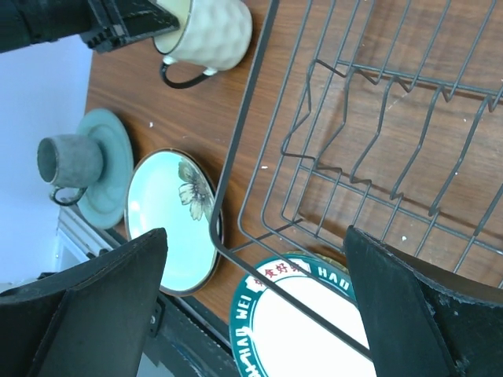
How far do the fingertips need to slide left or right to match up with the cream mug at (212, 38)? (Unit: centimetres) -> left 4.8
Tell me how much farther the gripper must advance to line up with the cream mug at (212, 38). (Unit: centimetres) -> 26.2
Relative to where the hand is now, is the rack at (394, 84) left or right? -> right
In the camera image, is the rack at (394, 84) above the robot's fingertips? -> yes
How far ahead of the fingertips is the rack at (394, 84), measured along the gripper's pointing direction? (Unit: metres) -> 0.182
